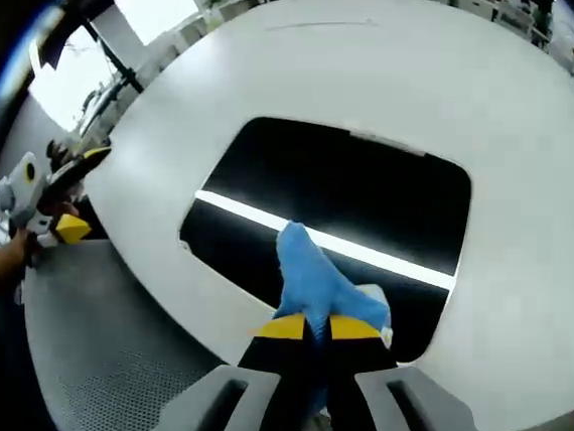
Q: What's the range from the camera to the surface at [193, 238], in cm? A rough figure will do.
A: Estimated at 18 centimetres.
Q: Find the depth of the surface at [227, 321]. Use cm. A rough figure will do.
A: Its depth is about 15 centimetres.
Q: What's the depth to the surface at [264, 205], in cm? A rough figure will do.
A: Close to 17 centimetres.
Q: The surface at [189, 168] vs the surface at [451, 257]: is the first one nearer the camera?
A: no
